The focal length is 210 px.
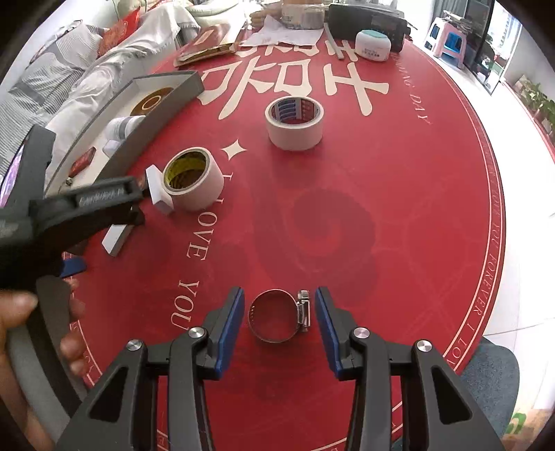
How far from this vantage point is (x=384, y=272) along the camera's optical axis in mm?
144

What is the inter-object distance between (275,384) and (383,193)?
173 millimetres

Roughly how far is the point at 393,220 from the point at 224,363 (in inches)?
6.13

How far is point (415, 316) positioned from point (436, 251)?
0.06m

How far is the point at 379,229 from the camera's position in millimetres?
155

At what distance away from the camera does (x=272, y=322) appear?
0.464 ft

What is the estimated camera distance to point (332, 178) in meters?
0.17

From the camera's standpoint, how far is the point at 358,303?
140 mm

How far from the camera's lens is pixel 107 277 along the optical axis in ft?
0.54

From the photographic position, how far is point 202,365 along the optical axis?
0.06m

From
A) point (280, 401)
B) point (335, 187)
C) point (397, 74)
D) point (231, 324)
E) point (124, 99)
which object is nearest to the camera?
point (231, 324)

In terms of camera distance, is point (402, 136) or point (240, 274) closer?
point (240, 274)

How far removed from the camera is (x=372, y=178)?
0.17m

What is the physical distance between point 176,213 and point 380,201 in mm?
179

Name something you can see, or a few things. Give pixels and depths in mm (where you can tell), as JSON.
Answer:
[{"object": "white jar", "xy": [373, 45]}, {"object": "metal hose clamp", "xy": [275, 318], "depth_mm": 142}, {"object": "red tablecloth", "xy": [381, 207], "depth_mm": 161}]

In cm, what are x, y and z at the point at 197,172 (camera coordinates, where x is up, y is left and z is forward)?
(6.2, 7.9, 18.9)

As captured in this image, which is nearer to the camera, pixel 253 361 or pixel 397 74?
pixel 253 361

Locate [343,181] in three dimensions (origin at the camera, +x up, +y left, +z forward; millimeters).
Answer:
(47, -54, 172)
